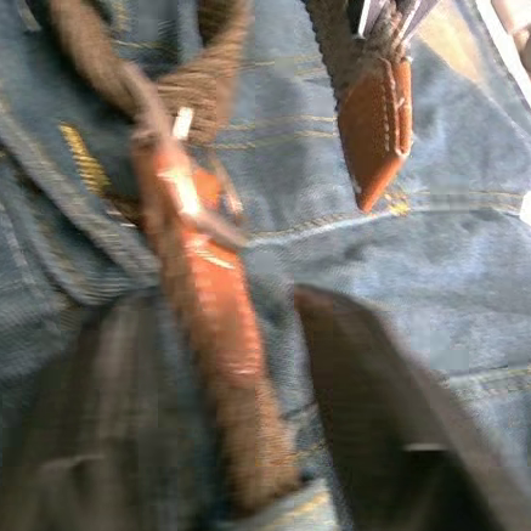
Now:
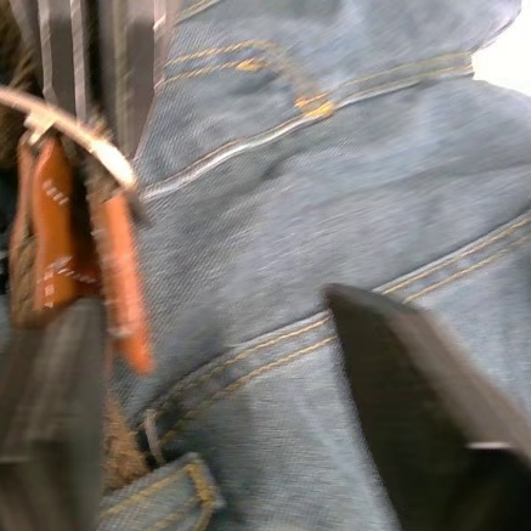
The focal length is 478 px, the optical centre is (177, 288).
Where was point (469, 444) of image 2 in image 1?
on the gripper
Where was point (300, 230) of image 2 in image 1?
hidden
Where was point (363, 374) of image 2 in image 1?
on the gripper
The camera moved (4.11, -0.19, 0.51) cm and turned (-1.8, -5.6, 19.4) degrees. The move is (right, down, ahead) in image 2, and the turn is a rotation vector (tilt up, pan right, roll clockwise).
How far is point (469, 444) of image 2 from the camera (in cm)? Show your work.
Match in image 1: it moves with the camera, so can't triangulate
Depth by eye: about 6.0 cm
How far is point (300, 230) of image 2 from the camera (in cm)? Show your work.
Match in image 1: hidden, so can't triangulate
Depth by eye: about 16.2 cm
